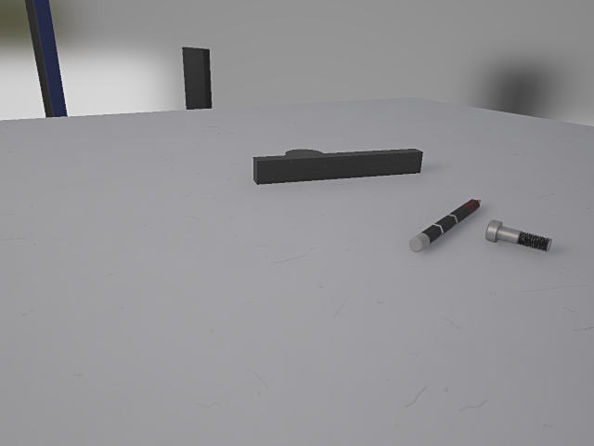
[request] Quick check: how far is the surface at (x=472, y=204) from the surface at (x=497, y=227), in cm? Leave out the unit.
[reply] 5.8
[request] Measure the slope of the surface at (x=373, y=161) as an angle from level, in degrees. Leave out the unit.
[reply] 90
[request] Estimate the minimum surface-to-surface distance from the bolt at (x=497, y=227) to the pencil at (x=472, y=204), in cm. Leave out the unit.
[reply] 2.5
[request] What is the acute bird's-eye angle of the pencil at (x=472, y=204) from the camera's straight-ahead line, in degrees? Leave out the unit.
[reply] 39
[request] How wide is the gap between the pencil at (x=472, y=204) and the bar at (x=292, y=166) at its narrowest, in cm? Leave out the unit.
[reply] 10.4
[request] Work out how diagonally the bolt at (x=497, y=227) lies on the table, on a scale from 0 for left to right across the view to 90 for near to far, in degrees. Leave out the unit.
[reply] 39
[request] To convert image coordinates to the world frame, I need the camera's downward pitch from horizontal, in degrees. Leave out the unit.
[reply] 22
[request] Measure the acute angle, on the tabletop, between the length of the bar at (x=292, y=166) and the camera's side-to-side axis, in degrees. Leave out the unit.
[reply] 18
